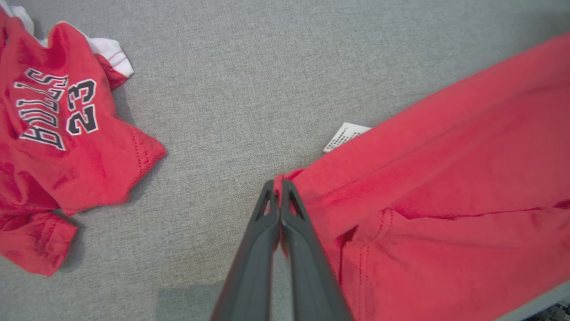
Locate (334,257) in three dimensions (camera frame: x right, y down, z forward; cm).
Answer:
(3.3, 5.8, 14.5)

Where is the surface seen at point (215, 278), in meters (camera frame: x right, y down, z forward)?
(-0.046, 0.073, 0.146)

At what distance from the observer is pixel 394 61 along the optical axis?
0.179m

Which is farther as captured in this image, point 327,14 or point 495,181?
point 327,14

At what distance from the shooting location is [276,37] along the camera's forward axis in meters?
0.179

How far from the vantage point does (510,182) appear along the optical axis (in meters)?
0.161

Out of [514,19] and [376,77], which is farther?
[514,19]

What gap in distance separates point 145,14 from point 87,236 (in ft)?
0.603

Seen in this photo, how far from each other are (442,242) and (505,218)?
0.182 feet

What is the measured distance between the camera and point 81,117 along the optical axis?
136 millimetres

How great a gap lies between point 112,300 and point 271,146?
0.490 feet

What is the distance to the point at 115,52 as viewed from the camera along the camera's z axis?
6.30 inches

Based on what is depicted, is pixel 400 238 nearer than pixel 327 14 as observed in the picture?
Yes

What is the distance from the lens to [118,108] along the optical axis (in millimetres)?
161

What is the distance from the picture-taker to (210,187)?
153 millimetres

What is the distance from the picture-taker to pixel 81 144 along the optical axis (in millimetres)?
139

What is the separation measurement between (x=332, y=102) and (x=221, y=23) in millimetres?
114

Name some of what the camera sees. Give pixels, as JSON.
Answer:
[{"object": "little white label", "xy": [345, 136]}]
